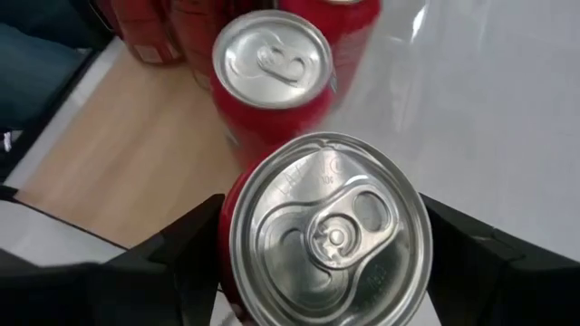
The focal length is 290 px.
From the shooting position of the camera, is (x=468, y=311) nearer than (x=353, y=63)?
Yes

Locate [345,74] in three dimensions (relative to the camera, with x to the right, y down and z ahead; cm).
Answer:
(3.9, -6.1, 20.3)

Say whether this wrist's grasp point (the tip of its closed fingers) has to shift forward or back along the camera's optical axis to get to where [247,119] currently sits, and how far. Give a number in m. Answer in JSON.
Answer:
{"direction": "forward", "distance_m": 0.029}

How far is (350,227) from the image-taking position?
0.254ft

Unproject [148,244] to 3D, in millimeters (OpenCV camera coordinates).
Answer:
(-33, 19, 69)

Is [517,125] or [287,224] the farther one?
[517,125]

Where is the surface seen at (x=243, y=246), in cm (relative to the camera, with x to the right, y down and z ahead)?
(-1.1, 2.1, 7.5)

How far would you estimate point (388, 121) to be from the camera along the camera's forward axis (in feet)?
1.031

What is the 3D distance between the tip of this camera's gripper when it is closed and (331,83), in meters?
0.066

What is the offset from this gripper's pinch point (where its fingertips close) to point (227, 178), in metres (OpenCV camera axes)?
(-0.059, -0.006, 0.129)

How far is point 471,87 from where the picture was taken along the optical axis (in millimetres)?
334

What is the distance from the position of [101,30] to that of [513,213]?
0.467m

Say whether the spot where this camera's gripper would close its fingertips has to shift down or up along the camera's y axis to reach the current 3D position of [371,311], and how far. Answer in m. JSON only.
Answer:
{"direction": "down", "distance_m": 0.018}

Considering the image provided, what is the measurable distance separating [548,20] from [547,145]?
0.591ft

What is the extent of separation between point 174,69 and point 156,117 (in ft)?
0.166

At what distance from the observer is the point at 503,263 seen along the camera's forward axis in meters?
0.062

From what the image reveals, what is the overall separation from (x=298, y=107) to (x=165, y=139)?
0.524 feet

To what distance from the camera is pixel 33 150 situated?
283 millimetres

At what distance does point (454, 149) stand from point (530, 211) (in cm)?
9.2

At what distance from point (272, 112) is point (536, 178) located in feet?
1.032

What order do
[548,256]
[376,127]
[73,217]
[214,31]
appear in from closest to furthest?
1. [548,256]
2. [214,31]
3. [73,217]
4. [376,127]

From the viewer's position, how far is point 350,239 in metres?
0.076

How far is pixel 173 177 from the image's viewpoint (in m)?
0.236

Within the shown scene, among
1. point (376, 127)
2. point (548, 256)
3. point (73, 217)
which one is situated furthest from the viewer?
point (376, 127)

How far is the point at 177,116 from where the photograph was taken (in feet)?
0.838

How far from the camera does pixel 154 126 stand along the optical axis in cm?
25.1

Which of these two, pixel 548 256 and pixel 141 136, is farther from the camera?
pixel 141 136
